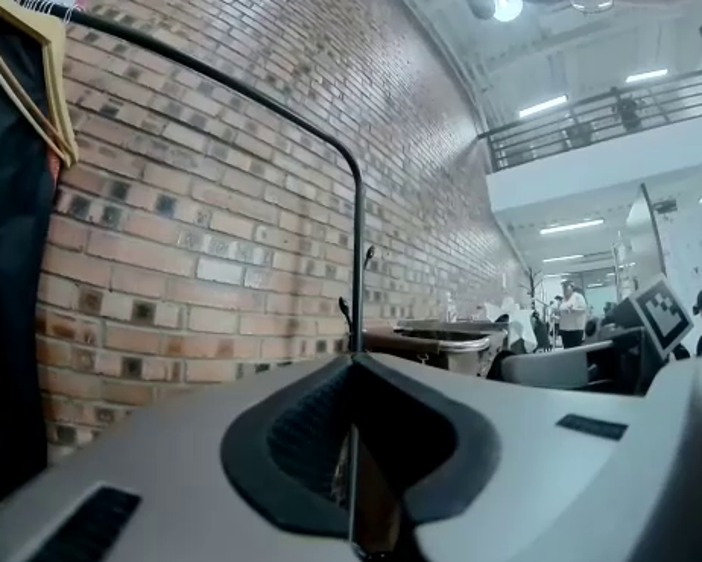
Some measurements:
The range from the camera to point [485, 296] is 239.2 cm.
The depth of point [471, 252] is 206.3 cm.
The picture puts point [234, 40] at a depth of 46.8 cm.
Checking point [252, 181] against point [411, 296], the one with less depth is point [252, 181].
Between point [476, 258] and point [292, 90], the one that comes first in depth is point [292, 90].
